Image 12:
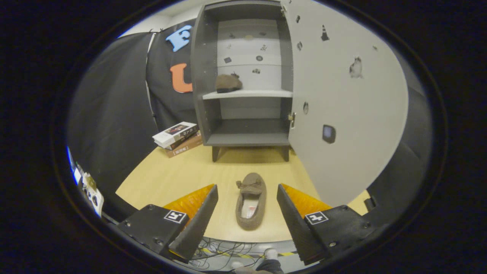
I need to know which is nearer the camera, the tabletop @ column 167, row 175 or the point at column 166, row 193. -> the point at column 166, row 193
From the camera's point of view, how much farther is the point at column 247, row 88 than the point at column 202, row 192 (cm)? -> 49.6 centimetres
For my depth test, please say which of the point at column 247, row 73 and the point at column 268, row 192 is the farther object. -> the point at column 247, row 73
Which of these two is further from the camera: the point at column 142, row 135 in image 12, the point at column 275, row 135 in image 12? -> the point at column 142, row 135 in image 12
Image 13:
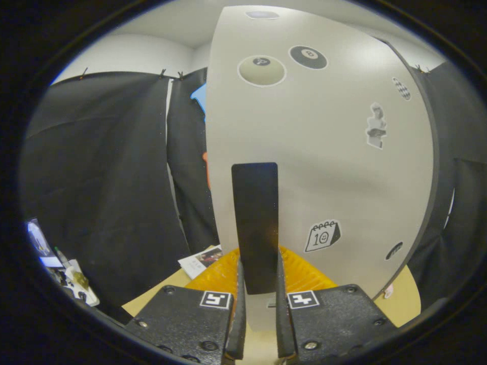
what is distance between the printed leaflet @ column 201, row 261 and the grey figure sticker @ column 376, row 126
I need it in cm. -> 76.0 centimetres
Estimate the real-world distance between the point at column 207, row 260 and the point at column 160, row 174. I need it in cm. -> 64.3 centimetres
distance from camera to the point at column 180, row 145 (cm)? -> 97.0 centimetres
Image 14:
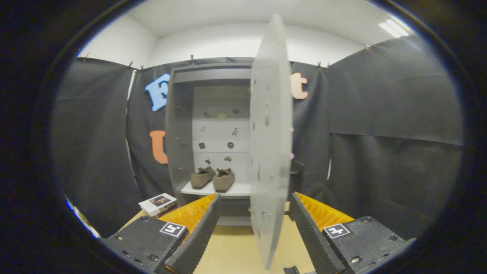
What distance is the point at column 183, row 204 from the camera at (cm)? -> 59.4 centimetres
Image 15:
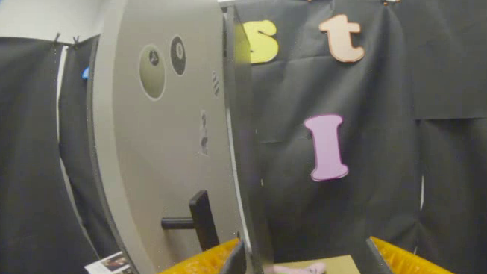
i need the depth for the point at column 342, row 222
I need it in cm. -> 97.4 centimetres
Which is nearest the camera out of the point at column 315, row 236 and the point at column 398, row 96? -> the point at column 398, row 96
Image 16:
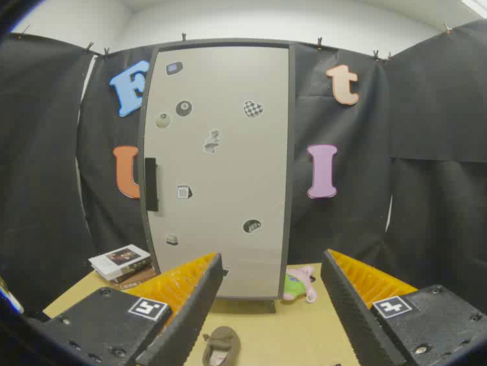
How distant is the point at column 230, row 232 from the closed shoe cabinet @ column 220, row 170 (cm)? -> 18.4 centimetres
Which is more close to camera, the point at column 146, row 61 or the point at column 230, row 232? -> the point at column 230, row 232
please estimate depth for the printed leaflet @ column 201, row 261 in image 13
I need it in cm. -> 61.5 centimetres
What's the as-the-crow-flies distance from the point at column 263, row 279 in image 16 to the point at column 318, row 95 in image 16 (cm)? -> 102.3 centimetres
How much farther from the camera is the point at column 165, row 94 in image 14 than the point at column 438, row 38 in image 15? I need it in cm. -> 45.8 centimetres
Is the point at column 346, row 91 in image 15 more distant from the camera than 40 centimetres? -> yes
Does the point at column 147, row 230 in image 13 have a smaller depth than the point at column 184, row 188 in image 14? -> no
